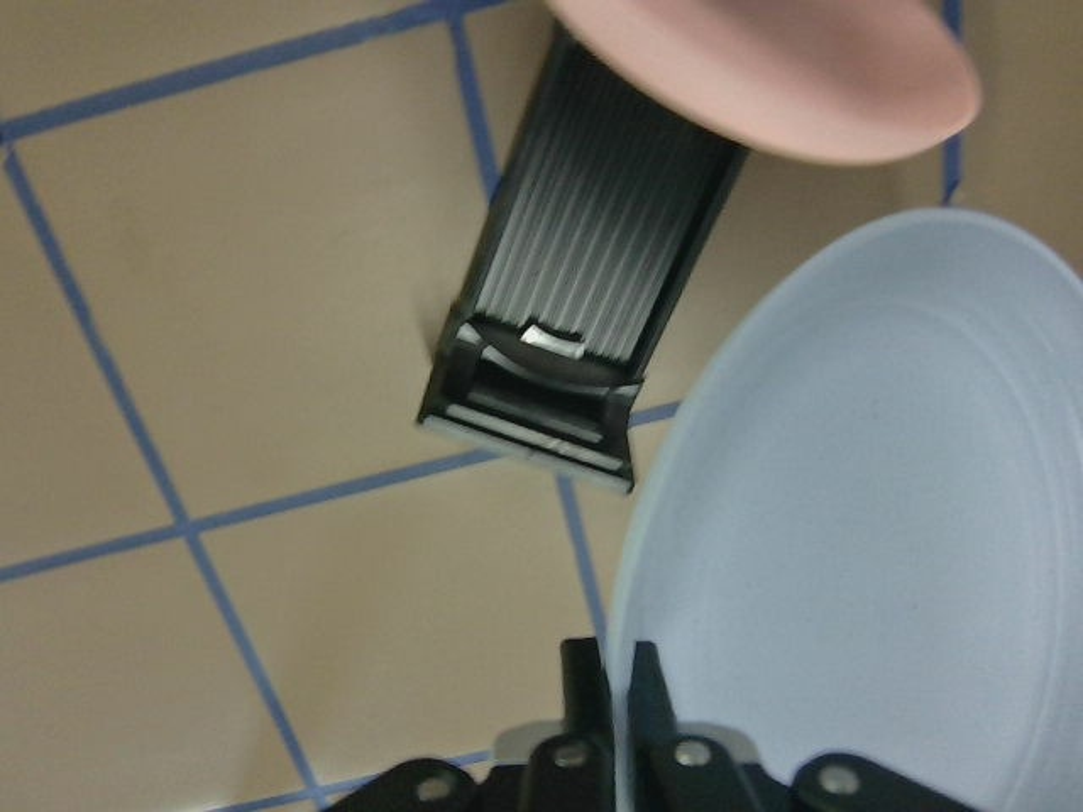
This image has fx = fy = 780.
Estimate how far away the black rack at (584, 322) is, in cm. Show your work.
True span: about 10.8 cm
Edges: (485, 223), (682, 290)
Apparent span = sqrt((682 - 485)^2 + (290 - 223)^2) = 208 px
Distance from the camera = focal length * true span / apparent span = 780 * 10.8 / 208 = 40.5 cm
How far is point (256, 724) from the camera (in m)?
0.554
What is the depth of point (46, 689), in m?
0.534
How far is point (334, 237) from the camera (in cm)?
41.3
